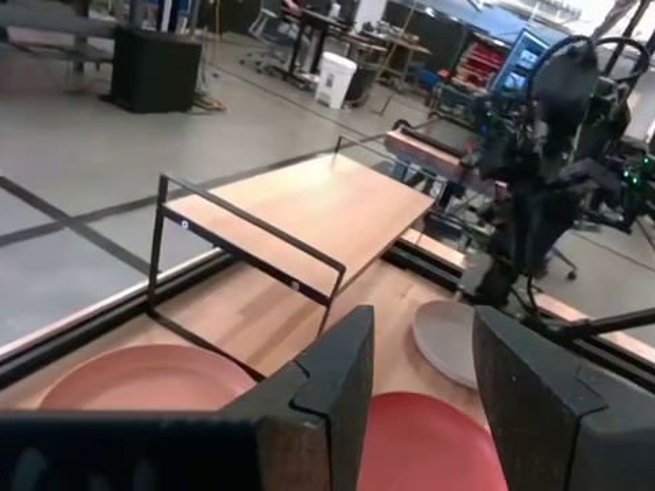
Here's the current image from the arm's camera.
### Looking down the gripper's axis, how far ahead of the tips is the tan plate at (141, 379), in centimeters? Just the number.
25.9

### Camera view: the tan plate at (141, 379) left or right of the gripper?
left

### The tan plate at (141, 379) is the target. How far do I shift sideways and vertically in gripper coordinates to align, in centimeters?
left by 25.1 / down by 20.8

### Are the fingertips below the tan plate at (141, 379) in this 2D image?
no

